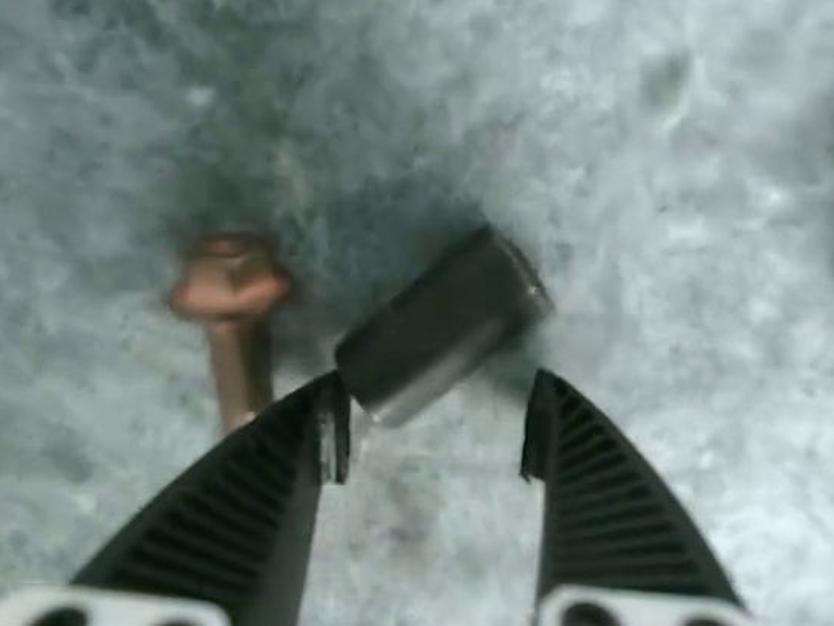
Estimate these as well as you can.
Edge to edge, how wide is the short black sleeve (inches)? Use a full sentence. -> The span of the short black sleeve from edge to edge is 0.7 inches.
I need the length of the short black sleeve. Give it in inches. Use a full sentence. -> Lengthwise, the short black sleeve comes in at around 1.4 inches.
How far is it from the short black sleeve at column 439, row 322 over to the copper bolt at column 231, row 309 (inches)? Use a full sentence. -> The segment joining the short black sleeve and the copper bolt has a length of 1.5 inches.
